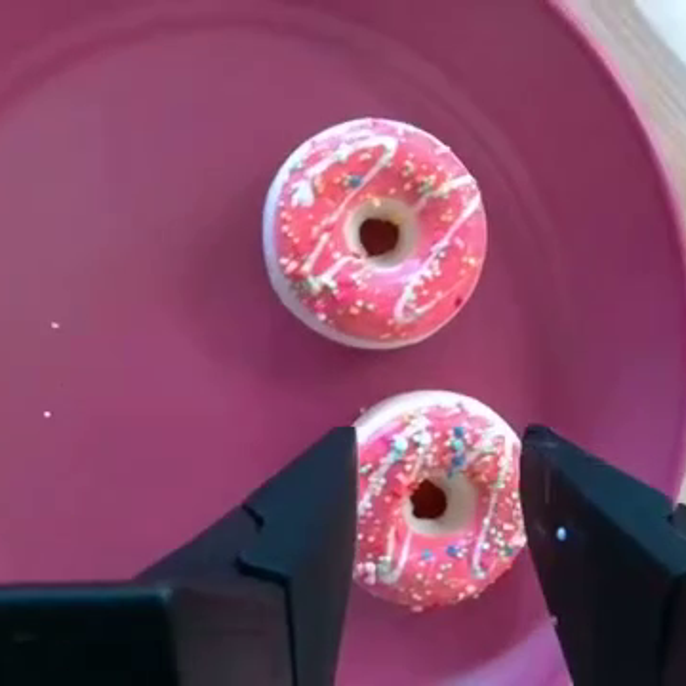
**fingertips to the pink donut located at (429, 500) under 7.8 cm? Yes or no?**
yes

